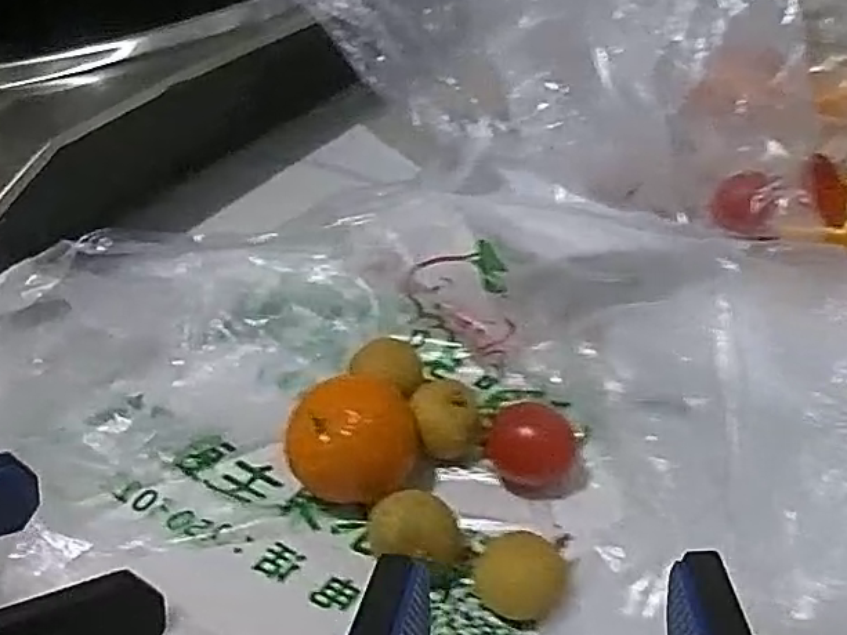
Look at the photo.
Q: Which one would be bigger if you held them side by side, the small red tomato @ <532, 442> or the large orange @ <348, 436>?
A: large orange
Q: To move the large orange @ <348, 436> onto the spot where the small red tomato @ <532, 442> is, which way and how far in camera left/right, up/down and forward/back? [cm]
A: right 5 / down 0 / forward 1
